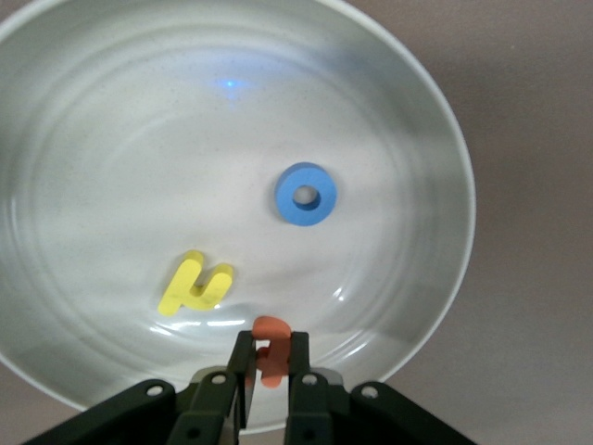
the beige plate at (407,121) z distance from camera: 13 centimeters.
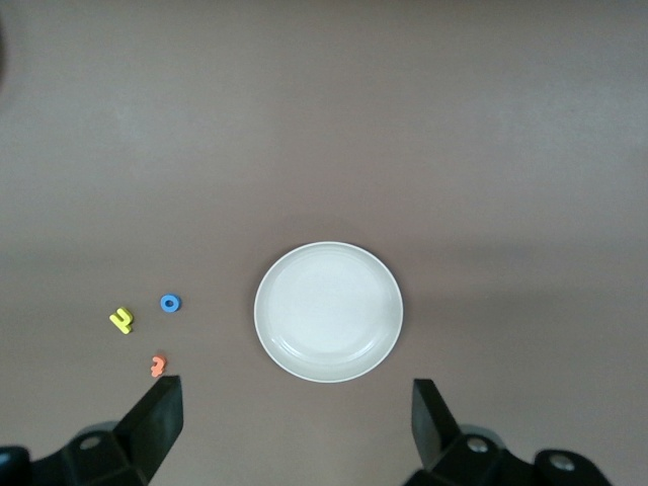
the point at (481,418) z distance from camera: 58 centimeters.
